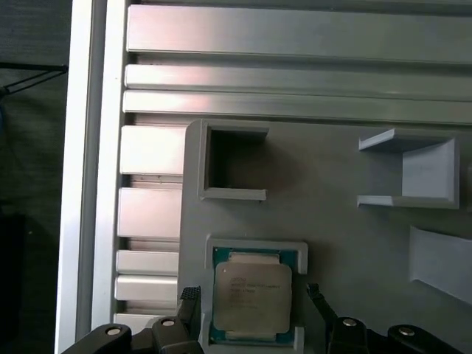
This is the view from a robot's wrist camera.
What's the minimum gripper opening that fits around the small square silver-topped cpu at (x=253, y=291)?
0.042 m
